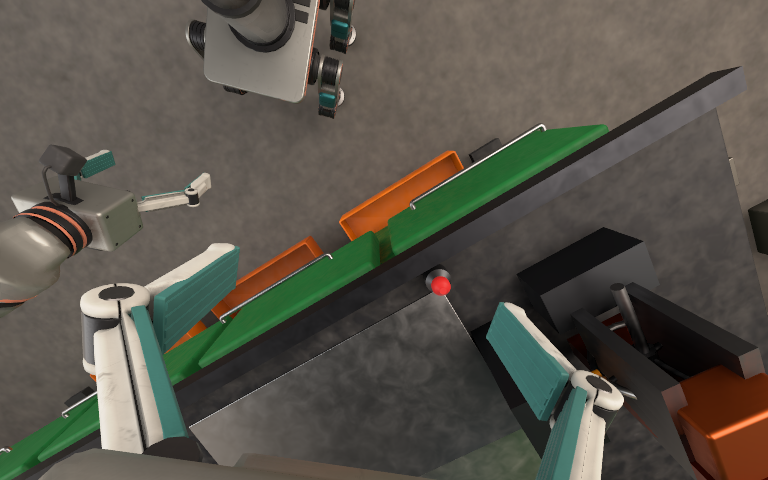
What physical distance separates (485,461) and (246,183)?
1525 mm

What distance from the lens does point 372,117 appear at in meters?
1.477

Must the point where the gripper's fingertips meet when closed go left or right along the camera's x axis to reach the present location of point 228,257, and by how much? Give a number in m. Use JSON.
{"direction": "left", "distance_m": 0.068}

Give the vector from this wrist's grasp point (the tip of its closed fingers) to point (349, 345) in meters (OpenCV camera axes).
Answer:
(-0.086, 0.257, 0.657)

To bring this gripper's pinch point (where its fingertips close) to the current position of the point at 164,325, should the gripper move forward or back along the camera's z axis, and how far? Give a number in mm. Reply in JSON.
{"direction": "back", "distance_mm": 63}

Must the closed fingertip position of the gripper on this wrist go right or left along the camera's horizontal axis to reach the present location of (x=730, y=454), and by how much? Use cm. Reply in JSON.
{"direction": "right", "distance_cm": 51.7}

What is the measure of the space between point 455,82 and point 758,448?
146.7 centimetres

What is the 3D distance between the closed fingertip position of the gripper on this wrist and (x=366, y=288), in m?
0.561

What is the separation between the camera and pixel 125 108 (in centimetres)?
143.3

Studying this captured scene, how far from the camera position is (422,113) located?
147.9 cm

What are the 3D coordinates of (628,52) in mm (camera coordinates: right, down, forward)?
(1150, -882, 1427)

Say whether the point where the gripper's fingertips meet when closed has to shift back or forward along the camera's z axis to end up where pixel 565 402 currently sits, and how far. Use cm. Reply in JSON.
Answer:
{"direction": "back", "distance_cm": 5.4}

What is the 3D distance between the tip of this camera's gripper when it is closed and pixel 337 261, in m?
0.959

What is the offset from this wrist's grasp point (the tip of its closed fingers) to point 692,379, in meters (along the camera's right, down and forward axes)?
(0.522, 0.202, 0.336)

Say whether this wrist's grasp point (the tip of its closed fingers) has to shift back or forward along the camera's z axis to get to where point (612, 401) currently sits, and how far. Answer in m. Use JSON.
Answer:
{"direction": "back", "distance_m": 0.062}

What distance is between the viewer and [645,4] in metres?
1.372

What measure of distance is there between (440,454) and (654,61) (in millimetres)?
1933

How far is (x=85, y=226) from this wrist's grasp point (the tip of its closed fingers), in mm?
397

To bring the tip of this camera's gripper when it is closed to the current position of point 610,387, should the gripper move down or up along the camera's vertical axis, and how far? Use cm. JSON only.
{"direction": "down", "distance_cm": 2.5}

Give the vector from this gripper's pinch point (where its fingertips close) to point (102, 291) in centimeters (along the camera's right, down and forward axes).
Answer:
(-8.2, -1.4, -7.3)
